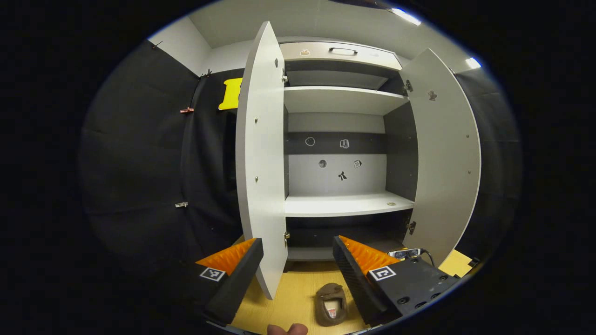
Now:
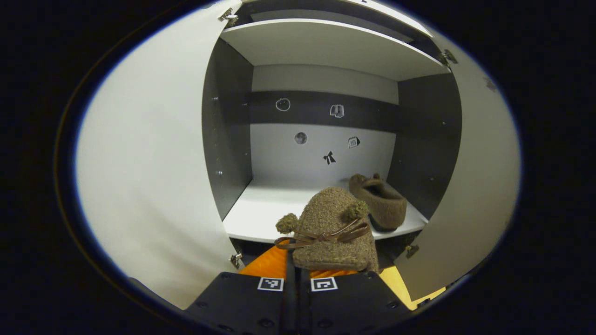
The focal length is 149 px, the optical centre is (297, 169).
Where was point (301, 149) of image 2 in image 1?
[323, 171]
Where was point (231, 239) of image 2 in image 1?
[286, 219]
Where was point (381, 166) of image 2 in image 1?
[378, 178]
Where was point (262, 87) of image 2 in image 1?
[295, 129]
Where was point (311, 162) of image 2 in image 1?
[331, 179]
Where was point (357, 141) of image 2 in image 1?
[360, 163]
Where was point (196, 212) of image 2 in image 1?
[278, 189]
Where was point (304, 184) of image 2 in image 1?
[327, 193]
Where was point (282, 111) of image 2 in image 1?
[310, 146]
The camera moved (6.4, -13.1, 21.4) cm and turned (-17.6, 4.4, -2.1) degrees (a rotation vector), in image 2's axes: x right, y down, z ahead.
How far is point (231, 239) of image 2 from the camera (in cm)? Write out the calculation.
In image 1: (286, 219)
Lens distortion: too large to triangulate
Depth by eye ≈ 26.5 cm
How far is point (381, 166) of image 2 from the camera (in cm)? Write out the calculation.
In image 1: (378, 178)
Lens distortion: too large to triangulate
Depth by eye ≈ 48.2 cm
